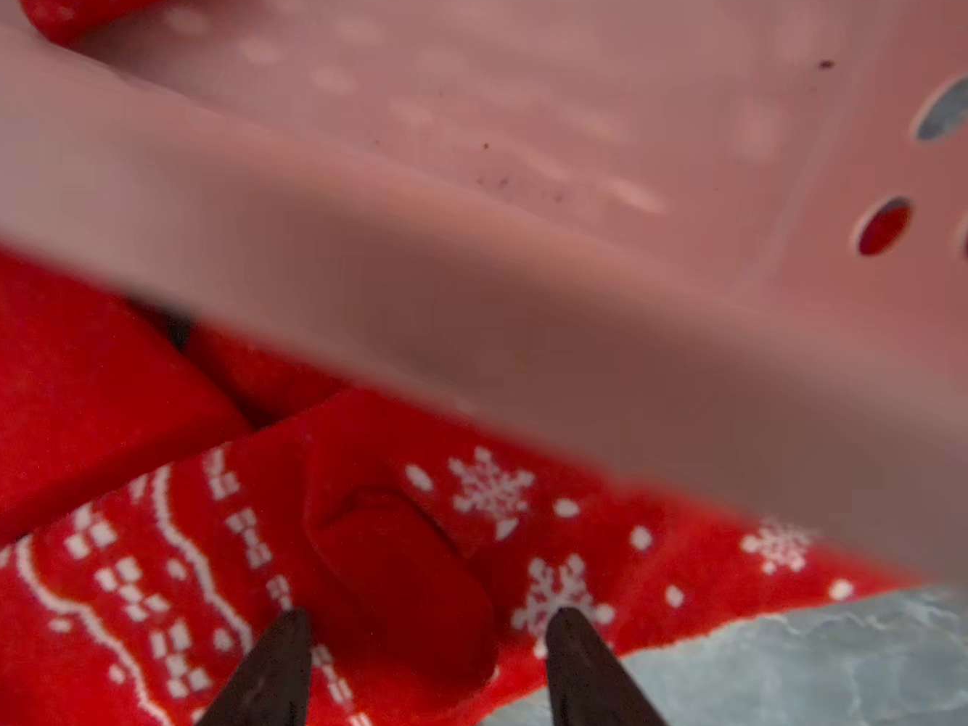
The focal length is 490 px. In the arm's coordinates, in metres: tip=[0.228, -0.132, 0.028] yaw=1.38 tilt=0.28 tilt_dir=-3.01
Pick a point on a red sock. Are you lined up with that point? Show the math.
Red sock: pixel (392, 587)
Where the gripper would land: (417, 638)
Gap right in the image: about -0.004 m
Gap up in the image: about 0.015 m
Image right, in the arm's axes = (cos(yaw), sin(yaw)) = (cos(1.38), sin(1.38)) = (0.190, 0.982)
Image up, in the arm's axes = (-sin(yaw), cos(yaw)) = (-0.982, 0.190)
Move = gap right * image right + gap up * image up = -0.004 * (0.190, 0.982) + 0.015 * (-0.982, 0.190) = (-0.015, -0.001) m
New position = tip + move = (0.228, -0.132) + (-0.015, -0.001) = (0.213, -0.133) m
Length of the move = sqrt((-0.015)^2 + (-0.001)^2) = 0.015 m
Lined up (within 0.02 m)? 0.015 < 0.02, so yes
